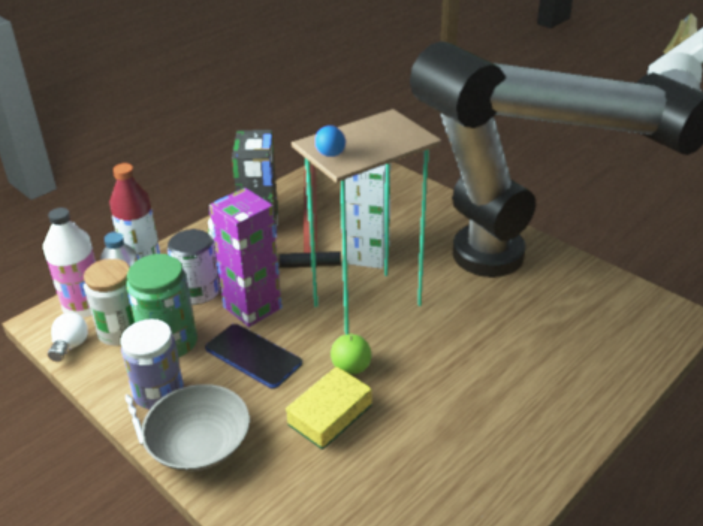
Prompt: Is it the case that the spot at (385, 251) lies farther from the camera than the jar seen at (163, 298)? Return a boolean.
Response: true

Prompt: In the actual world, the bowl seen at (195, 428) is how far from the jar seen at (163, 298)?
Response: 0.19 m

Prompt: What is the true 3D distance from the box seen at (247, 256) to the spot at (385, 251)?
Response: 0.26 m

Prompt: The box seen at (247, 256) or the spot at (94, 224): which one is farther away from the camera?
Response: the spot at (94, 224)

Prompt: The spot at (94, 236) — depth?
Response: 2.78 m

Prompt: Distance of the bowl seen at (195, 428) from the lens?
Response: 1.13 m

